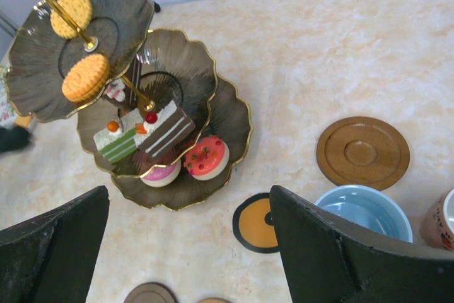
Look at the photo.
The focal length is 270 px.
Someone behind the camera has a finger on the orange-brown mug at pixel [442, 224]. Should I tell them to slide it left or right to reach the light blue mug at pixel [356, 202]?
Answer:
left
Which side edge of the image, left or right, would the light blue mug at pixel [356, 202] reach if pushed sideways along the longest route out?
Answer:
left
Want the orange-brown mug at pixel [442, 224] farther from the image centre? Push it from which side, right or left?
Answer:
left
